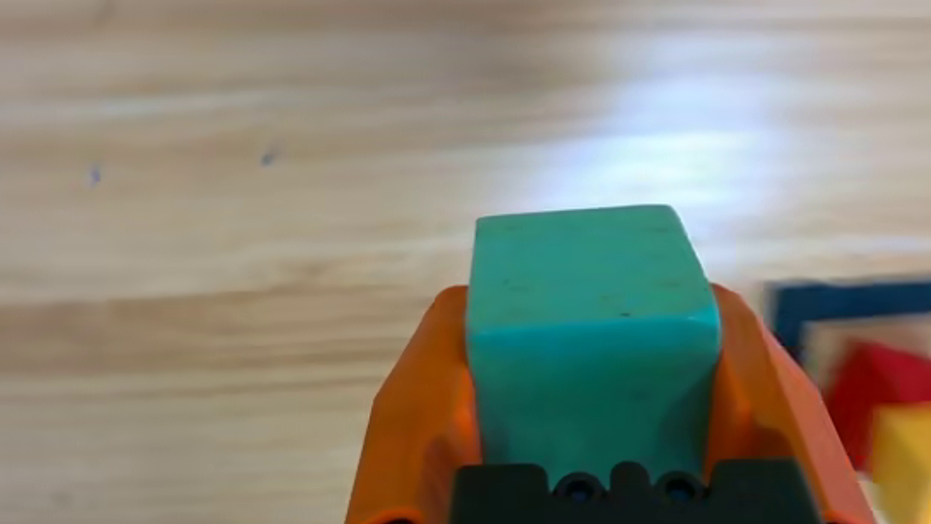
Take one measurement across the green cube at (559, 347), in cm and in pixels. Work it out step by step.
Actual span ≈ 3.9 cm
Endpoints: (470, 354), (721, 337)
Apparent span = sqrt((721 - 470)^2 + (354 - 337)^2) = 252 px
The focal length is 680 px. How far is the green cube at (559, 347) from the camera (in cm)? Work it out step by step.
Depth = focal length * actual span / apparent span = 680 * 3.9 / 252 = 10.5 cm
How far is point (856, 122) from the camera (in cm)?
24.6
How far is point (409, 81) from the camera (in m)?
0.240
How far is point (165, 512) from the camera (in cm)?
32.3
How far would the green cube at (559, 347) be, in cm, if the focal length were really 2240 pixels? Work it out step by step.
Depth = focal length * actual span / apparent span = 2240 * 3.9 / 252 = 34.7 cm
